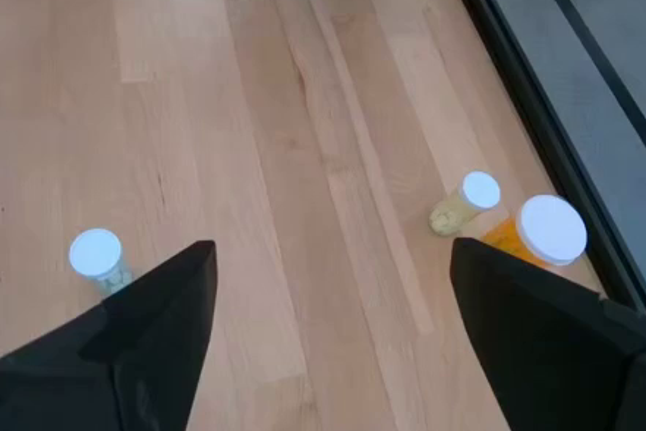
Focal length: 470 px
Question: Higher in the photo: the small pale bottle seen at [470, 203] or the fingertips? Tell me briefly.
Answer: The small pale bottle seen at [470, 203] is higher in the photo.

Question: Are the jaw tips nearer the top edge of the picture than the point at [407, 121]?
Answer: No.

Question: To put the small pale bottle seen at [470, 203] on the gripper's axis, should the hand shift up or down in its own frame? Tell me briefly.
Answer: You'd move down.

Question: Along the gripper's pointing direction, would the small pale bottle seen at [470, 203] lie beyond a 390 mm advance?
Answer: no

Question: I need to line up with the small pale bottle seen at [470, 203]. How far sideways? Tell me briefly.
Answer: 102 mm to the right or so.

